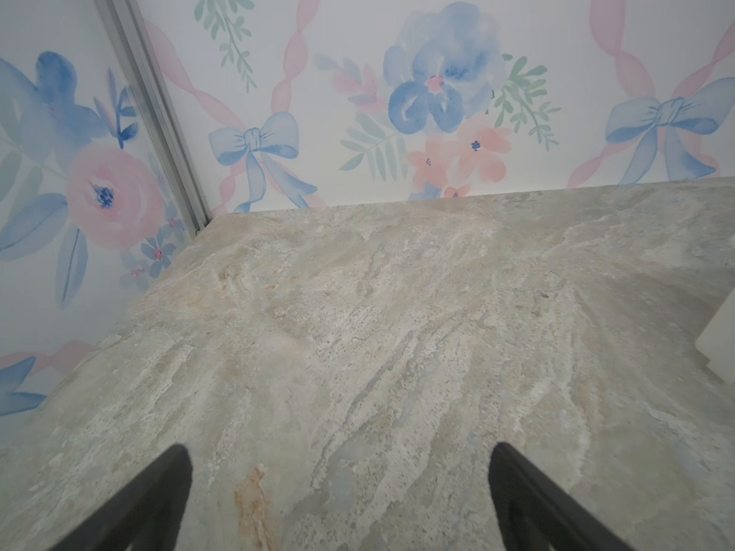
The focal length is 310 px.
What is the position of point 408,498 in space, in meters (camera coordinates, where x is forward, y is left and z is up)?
(0.164, -0.021, -0.110)

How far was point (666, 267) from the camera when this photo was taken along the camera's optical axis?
0.955ft

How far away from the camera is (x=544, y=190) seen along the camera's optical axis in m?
0.431

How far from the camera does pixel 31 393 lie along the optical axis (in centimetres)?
26.2

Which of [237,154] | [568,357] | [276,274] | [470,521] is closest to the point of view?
[470,521]

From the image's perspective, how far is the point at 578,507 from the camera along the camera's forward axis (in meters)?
0.072

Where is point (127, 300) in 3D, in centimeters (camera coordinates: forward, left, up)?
(36.4, 30.3, -2.9)

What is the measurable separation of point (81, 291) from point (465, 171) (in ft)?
1.650

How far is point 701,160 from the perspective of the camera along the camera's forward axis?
45.1 cm

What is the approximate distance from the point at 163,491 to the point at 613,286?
330 mm

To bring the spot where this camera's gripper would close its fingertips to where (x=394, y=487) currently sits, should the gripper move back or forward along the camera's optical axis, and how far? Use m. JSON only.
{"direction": "forward", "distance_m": 0.074}

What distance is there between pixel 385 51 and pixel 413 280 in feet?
0.952

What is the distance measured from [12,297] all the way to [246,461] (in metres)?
0.272

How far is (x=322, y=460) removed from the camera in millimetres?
180

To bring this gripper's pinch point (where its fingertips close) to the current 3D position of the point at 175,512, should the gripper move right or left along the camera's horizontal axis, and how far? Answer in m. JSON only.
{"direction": "left", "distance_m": 0.045}

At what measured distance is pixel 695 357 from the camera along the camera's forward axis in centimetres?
21.9

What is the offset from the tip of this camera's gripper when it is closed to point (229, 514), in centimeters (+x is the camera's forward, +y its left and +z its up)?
(6.5, 6.7, -7.0)

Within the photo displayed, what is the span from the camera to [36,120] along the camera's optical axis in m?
0.275

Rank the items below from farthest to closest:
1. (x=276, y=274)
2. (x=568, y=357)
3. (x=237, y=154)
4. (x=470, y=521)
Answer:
(x=237, y=154), (x=276, y=274), (x=568, y=357), (x=470, y=521)

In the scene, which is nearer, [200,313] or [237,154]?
[200,313]

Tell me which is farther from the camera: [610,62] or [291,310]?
[610,62]

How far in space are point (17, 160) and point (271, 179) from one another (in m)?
0.277

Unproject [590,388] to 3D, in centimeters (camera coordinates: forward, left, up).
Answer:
(20.7, -13.9, -6.7)

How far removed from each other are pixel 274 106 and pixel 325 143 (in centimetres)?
8.5

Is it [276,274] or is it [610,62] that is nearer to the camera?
[276,274]

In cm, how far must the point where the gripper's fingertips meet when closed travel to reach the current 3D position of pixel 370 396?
11.9

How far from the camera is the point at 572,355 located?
8.91 inches
